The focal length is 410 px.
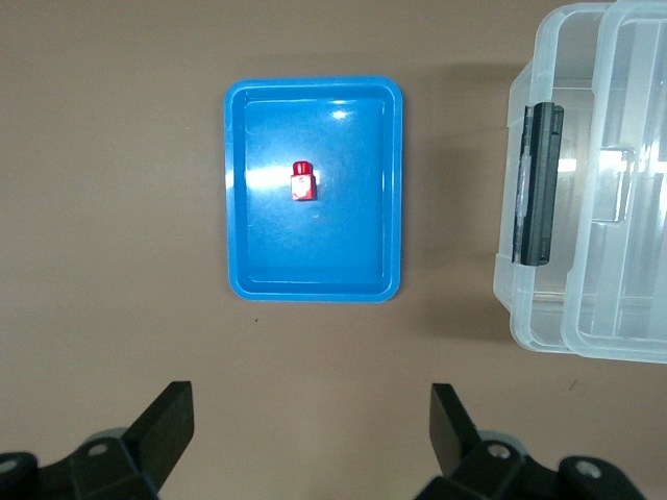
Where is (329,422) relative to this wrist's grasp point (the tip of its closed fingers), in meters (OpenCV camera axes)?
(-0.001, 0.223, 0.519)

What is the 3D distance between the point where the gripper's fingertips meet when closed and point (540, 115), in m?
0.414

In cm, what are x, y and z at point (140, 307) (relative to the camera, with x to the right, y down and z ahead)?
(-33.2, 9.0, 67.9)

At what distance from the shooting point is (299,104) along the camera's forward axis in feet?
2.027

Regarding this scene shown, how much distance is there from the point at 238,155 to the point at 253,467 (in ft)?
1.743

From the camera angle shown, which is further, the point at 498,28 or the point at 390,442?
the point at 390,442

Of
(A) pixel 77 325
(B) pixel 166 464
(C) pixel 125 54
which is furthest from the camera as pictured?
(A) pixel 77 325

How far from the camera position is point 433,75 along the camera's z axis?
1.981ft

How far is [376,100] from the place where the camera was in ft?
1.997

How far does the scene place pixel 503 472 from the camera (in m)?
0.096

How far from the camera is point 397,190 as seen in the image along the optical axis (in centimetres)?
60.6

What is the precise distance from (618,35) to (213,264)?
24.55 inches

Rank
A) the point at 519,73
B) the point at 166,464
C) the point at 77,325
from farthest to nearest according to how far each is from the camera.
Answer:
the point at 77,325, the point at 519,73, the point at 166,464

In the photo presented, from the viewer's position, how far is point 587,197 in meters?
0.459

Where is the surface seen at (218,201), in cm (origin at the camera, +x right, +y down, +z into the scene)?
(-19.0, -8.5, 64.8)

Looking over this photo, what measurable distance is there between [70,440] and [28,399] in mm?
103

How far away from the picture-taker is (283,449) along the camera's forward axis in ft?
2.281

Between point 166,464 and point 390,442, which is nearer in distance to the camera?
point 166,464

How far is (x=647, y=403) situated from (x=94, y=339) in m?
0.926

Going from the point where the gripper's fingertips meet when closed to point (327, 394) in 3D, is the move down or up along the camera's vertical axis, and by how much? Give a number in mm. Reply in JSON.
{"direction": "down", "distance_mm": 173}

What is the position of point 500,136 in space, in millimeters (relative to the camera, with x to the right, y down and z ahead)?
(248, -178, 609)

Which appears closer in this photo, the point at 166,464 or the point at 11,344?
the point at 166,464

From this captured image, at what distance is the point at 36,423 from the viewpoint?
0.719 m

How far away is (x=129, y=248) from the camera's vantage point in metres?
0.667

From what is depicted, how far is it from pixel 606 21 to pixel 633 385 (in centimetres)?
54.3

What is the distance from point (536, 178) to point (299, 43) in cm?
40.1

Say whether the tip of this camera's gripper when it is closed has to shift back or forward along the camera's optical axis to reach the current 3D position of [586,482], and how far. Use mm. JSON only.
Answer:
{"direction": "back", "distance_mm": 74}
